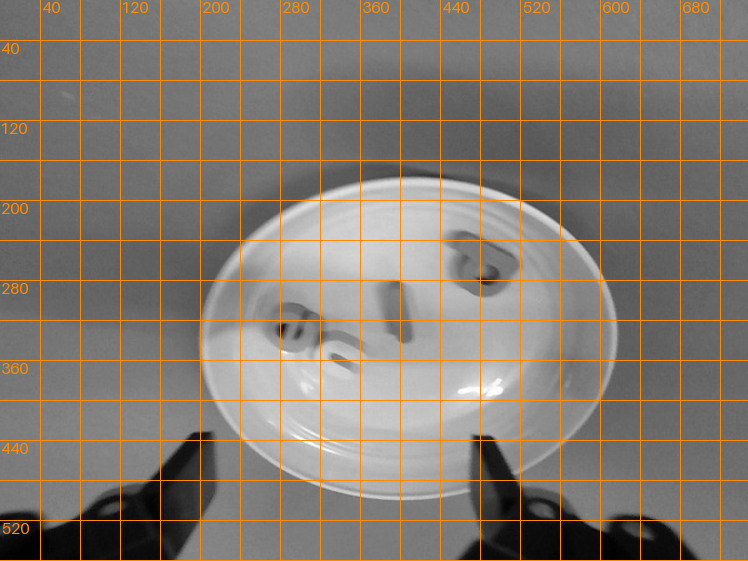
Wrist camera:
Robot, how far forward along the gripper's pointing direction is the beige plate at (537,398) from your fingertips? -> 8.2 cm
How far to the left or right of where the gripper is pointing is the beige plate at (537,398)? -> 10.0 cm to the right
